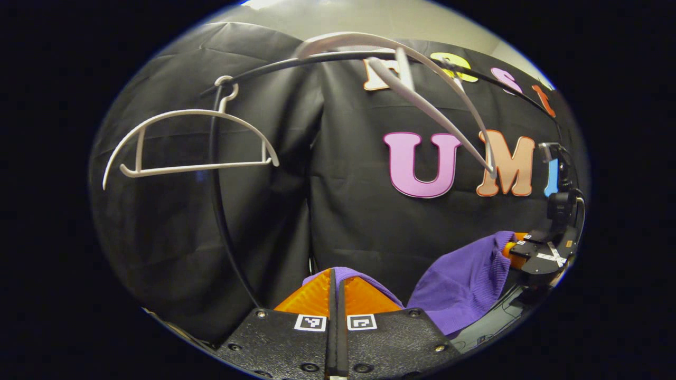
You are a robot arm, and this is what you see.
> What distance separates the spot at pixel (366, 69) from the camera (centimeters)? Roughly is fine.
approximately 56 centimeters
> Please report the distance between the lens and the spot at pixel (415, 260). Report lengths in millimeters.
approximately 620 millimeters
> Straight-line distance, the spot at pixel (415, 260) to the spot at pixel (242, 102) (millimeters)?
approximately 942 millimeters
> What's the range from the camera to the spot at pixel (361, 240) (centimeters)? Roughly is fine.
approximately 70 centimeters
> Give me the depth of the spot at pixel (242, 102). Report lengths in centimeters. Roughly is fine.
approximately 40 centimeters
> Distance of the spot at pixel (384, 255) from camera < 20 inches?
no
